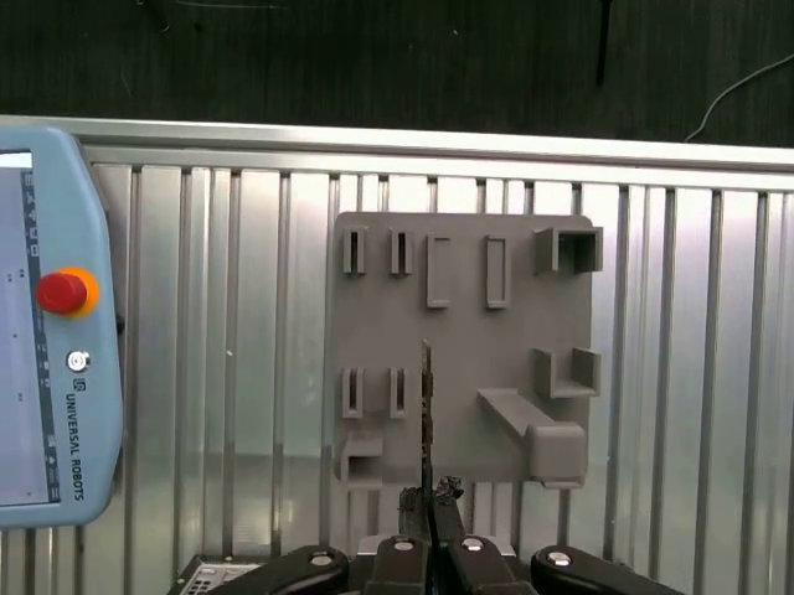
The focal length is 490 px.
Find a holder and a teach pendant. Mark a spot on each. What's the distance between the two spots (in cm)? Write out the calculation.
Holder: pixel (467, 361), depth ~ 39.5 cm
Teach pendant: pixel (44, 361), depth ~ 35.9 cm
Gap across the image ~ 31.7 cm
Depth gap = 39.5 - 35.9 = 3.6 cm
Distance = sqrt(gap across the image**2 + depth gap**2) = sqrt(31.7**2 + 3.6**2) = 31.9 cm
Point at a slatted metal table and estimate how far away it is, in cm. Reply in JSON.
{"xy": [236, 373], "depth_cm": 39.6}
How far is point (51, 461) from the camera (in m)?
0.361
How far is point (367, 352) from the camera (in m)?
0.393
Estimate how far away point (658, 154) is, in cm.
40.2
